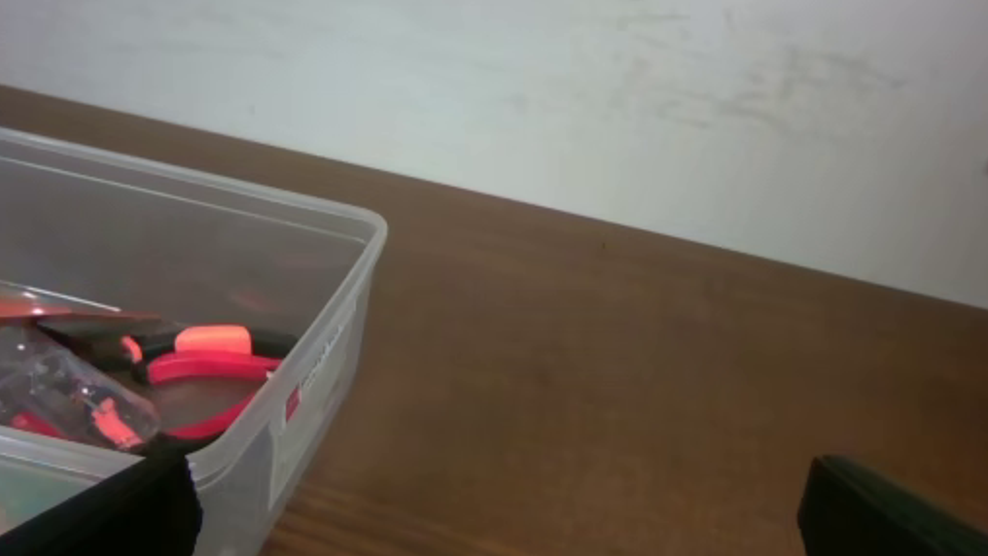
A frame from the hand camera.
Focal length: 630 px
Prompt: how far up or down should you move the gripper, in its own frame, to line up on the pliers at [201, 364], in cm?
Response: 12.2 centimetres down

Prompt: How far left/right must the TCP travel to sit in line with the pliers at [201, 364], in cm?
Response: 16.0 centimetres left

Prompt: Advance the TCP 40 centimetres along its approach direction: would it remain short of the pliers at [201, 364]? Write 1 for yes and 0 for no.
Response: 0

